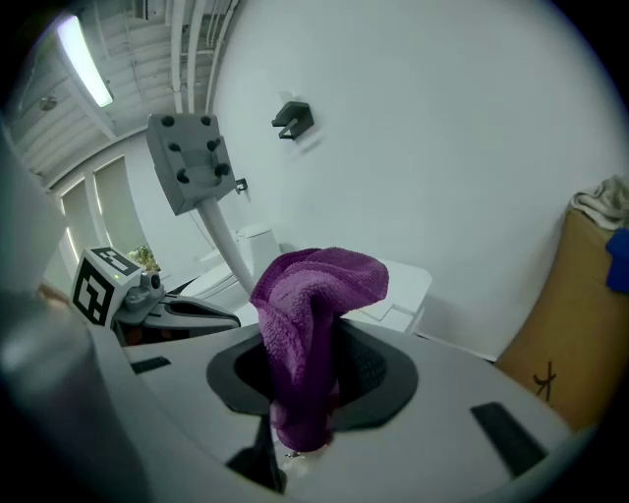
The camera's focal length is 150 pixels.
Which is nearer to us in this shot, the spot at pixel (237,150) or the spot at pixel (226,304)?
the spot at pixel (226,304)
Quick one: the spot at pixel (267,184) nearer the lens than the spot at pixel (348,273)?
no
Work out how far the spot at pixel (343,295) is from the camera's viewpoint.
9.1 centimetres
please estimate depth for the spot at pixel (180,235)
183.3 centimetres
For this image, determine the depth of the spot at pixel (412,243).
42.3 centimetres
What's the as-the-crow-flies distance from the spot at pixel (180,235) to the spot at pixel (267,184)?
196.2 centimetres
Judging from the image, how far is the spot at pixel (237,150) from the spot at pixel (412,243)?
166.6 centimetres
